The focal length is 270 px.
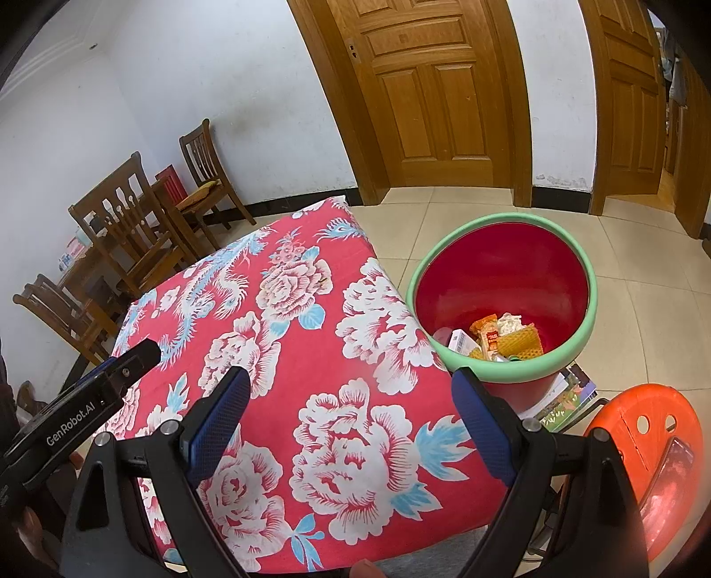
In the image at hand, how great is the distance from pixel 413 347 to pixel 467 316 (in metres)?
0.28

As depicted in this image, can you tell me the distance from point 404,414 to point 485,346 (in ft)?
1.04

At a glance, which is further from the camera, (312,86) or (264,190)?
(264,190)

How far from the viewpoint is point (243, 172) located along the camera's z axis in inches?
69.04

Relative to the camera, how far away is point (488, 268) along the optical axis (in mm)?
405

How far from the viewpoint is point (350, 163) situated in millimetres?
1454

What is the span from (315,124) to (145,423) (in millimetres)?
1553

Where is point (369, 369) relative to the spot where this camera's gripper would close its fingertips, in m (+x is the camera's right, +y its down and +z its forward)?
(0.013, 0.031, 0.111)

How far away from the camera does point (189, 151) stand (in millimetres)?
1650

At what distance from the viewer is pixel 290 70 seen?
1.07 m

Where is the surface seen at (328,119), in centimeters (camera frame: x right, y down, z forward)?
(-14.0, -95.5, 126.6)

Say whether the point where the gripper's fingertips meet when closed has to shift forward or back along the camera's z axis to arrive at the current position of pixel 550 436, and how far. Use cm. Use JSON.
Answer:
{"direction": "back", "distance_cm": 6.8}

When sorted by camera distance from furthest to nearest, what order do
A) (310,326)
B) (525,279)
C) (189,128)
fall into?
(189,128), (525,279), (310,326)

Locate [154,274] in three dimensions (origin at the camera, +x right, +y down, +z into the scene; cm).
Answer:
(-95.2, -9.8, 105.0)

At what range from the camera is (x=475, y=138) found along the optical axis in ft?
3.98

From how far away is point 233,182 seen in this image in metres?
1.86

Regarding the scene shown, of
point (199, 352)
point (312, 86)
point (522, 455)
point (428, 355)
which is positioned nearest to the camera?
point (522, 455)

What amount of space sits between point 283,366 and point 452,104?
1494 millimetres

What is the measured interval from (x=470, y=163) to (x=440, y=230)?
513 mm

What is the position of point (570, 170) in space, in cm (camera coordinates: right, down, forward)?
(105.4, -60.1, 91.2)

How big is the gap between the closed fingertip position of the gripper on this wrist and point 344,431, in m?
0.11

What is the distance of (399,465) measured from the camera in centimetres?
17.3

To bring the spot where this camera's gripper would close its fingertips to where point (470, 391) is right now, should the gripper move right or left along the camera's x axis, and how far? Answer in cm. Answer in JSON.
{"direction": "right", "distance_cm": 4.5}

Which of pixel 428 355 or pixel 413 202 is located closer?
pixel 428 355

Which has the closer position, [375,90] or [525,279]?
[525,279]

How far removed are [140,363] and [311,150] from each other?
1.62 metres

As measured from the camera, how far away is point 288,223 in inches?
19.84
